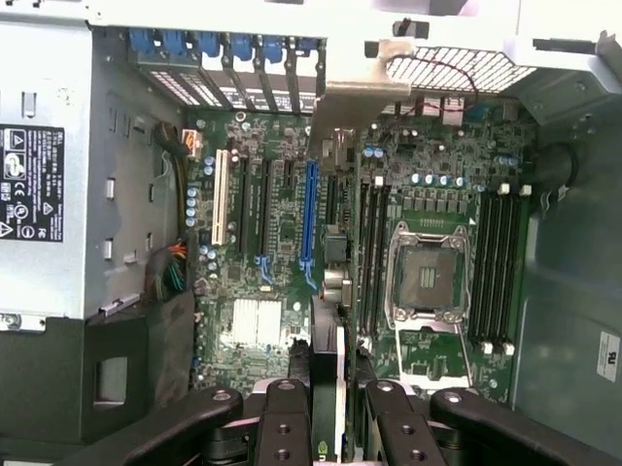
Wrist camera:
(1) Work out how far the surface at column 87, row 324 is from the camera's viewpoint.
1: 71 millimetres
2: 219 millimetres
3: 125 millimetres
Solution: 2
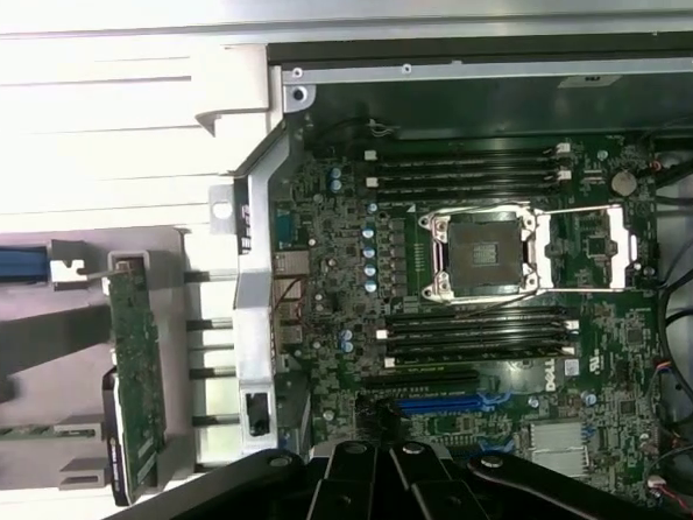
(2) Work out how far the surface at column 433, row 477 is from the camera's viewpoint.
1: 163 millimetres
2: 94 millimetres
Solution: 2
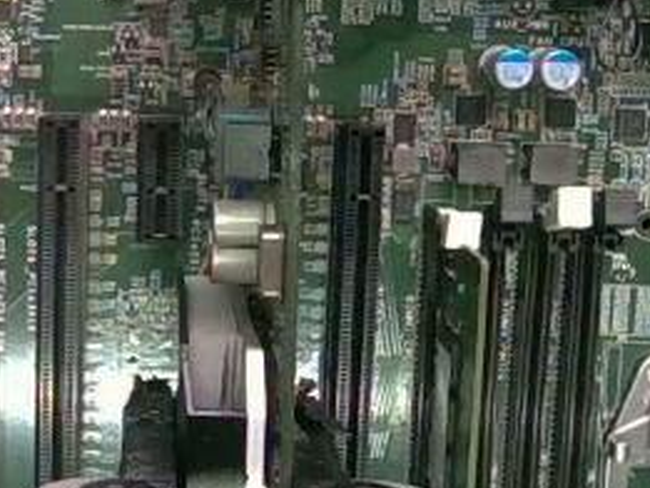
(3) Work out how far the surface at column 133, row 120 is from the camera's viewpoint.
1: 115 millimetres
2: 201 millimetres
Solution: 2
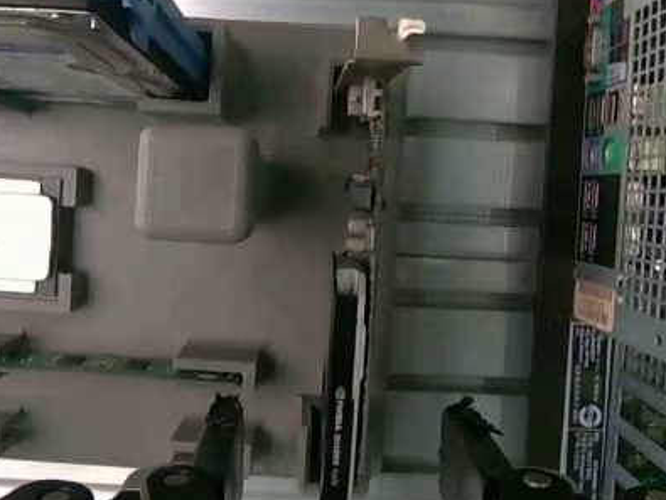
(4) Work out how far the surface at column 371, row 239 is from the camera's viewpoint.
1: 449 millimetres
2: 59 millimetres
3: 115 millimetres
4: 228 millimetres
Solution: 4
